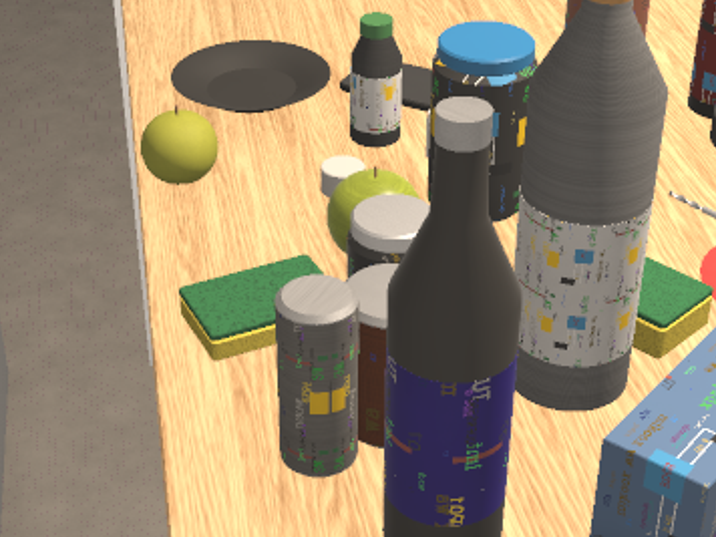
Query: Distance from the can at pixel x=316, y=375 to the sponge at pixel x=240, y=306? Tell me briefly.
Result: Best guess: 189 millimeters.
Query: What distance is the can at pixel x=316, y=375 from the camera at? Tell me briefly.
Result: 885 millimeters from the camera.
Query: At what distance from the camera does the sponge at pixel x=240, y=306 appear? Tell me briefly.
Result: 1059 millimeters or so.
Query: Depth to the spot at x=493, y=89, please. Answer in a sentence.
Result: The spot at x=493, y=89 sits about 1129 millimeters away.
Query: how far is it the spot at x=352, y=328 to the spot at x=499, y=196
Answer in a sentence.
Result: It comes to 344 millimeters.
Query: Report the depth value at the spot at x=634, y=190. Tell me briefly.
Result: Roughly 905 millimeters.
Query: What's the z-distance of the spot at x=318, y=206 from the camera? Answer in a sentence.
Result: It's 1230 millimeters away.
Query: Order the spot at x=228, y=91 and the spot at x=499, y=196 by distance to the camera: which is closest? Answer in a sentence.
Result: The spot at x=499, y=196 is nearer.
